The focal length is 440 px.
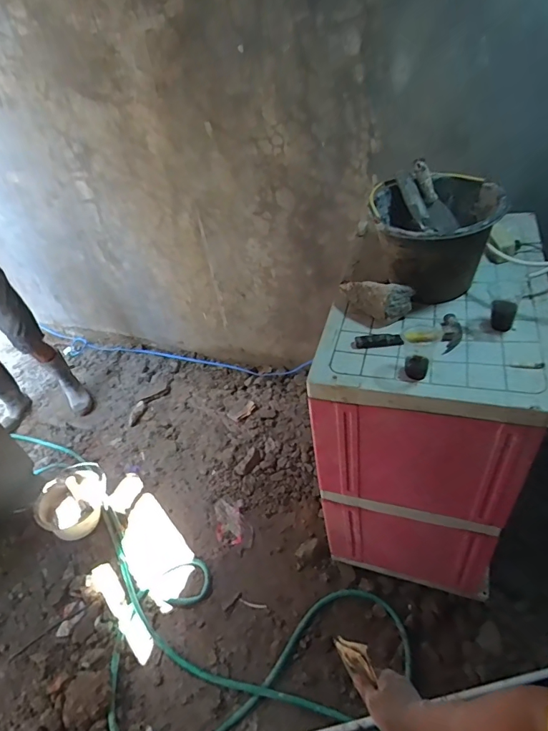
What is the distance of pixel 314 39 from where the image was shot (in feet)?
3.834

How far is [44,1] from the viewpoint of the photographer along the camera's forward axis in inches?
55.42

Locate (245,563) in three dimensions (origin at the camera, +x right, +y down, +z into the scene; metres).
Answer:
(-0.099, 0.697, 1.537)

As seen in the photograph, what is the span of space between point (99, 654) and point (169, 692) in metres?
0.260

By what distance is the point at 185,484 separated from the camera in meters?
1.807

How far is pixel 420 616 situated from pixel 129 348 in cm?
198.7

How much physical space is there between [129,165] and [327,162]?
0.808 meters

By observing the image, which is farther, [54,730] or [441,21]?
[54,730]

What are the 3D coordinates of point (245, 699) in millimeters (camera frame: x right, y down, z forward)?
(-82, 969, 1270)

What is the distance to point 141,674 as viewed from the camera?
1341 millimetres

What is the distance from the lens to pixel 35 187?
80.31 inches

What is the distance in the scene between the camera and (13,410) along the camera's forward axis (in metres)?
2.398

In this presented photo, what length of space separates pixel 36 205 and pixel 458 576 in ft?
7.727

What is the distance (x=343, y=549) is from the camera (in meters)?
1.374

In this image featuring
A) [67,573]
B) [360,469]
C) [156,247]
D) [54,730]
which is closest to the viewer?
[360,469]

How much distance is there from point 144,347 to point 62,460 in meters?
0.758

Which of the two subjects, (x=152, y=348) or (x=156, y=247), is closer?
(x=156, y=247)

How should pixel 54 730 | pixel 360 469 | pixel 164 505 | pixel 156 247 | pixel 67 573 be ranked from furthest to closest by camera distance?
pixel 156 247, pixel 164 505, pixel 67 573, pixel 54 730, pixel 360 469

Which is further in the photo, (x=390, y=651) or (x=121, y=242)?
(x=121, y=242)

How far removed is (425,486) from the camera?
1036 mm

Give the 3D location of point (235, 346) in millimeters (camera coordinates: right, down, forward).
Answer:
(-193, -96, 2211)

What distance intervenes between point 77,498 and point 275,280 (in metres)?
1.136

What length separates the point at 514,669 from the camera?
1.260m
